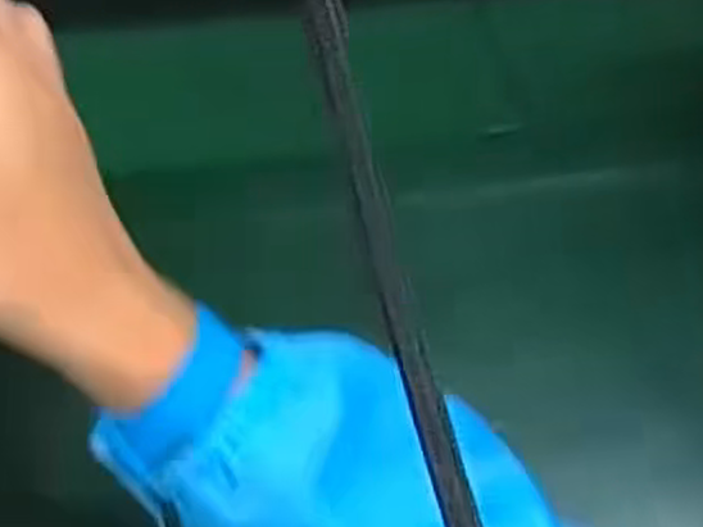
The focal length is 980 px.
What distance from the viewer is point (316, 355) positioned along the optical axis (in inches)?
13.60

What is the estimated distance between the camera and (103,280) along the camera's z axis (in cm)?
31.0

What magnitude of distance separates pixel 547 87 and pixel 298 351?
34.9cm

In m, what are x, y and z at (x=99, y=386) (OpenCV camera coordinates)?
(-0.081, 0.039, 0.312)

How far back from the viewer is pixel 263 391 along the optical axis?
0.333 meters

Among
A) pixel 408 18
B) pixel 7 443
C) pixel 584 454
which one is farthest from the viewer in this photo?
pixel 408 18

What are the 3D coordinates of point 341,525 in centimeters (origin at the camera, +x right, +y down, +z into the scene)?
(-0.5, 8.2, 32.7)

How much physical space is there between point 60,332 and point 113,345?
1.7 cm

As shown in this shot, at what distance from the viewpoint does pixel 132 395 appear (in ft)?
1.035

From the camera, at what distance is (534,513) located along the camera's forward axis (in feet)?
1.193

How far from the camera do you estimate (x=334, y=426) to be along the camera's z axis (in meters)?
0.331

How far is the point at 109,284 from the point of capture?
31.1 cm

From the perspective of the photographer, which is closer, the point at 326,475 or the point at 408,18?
the point at 326,475

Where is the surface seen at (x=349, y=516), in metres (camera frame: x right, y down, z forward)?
(-0.002, 0.080, 0.328)

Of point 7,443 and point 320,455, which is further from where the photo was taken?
point 7,443

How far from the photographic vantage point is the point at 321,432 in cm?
32.9

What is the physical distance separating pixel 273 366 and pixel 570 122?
361 mm

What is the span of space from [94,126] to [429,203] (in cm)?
24.1

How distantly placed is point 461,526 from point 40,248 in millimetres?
189

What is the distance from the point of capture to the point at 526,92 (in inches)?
25.09

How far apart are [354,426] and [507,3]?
1.281 ft

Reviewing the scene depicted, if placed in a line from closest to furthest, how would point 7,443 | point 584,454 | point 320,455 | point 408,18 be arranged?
point 320,455 → point 7,443 → point 584,454 → point 408,18

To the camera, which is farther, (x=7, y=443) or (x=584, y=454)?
(x=584, y=454)
